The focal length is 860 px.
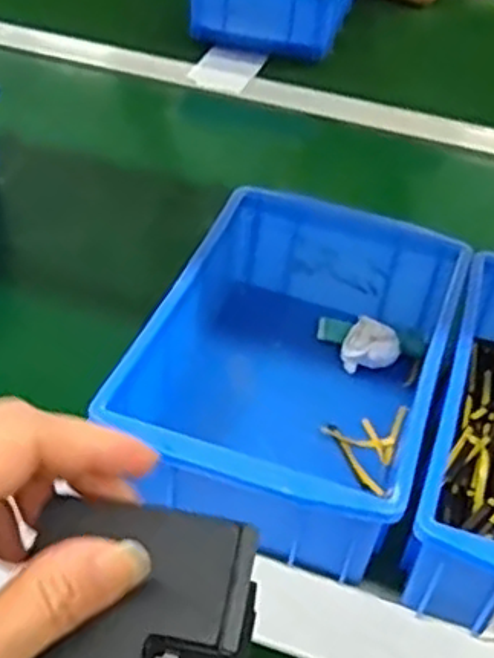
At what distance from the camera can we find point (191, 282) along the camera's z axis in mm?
431

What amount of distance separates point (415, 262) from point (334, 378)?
80mm

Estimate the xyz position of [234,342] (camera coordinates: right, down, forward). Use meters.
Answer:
(-0.007, 0.008, 0.484)

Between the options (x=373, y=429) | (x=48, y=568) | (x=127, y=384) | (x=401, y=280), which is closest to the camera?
(x=48, y=568)

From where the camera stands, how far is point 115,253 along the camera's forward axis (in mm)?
650

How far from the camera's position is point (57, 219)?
0.628 m

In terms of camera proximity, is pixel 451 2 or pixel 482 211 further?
pixel 451 2

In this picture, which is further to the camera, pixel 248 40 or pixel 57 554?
pixel 248 40

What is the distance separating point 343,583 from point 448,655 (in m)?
0.052

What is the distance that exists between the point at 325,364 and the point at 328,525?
139 millimetres

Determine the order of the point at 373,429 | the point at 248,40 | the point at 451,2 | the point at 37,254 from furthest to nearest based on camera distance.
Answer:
the point at 451,2, the point at 248,40, the point at 37,254, the point at 373,429

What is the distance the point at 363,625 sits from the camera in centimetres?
36.0

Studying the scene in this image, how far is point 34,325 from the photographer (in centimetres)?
64.3

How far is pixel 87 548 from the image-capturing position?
0.232m

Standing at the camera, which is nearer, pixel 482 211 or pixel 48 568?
pixel 48 568

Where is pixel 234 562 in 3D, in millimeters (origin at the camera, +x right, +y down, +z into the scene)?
(-4, 69, 252)

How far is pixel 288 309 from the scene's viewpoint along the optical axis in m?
0.512

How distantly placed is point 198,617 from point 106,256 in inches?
17.24

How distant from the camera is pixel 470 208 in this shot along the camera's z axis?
0.680 metres

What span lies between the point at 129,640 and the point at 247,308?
290 mm

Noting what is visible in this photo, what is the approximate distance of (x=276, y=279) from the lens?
51.8cm

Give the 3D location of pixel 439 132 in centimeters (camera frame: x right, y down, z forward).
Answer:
(15.5, -15.8, 71.9)

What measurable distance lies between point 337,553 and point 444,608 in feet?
0.161
